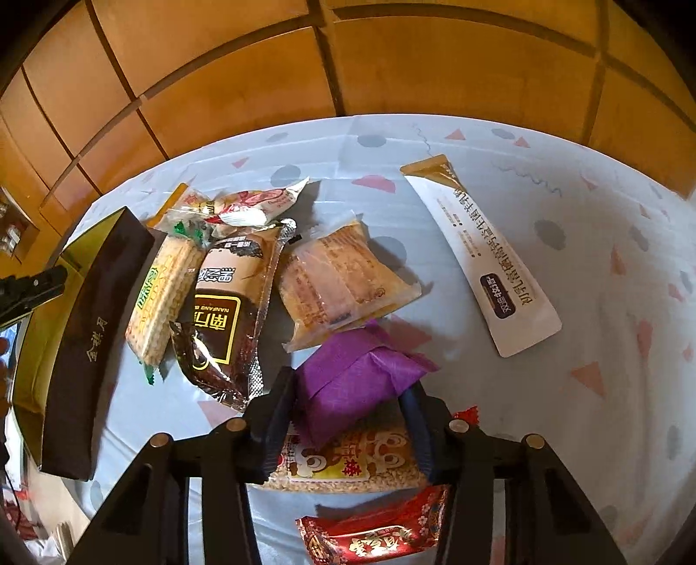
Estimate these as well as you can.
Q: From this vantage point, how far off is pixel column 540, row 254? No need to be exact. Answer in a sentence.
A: The estimated depth of pixel column 540, row 254 from the camera is 15 centimeters.
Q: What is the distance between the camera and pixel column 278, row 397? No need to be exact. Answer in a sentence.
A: The range from the camera to pixel column 278, row 397 is 9 centimeters.
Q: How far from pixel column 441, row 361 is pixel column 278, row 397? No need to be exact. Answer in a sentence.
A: A straight line from pixel column 278, row 397 to pixel column 441, row 361 would be 9 centimeters long.
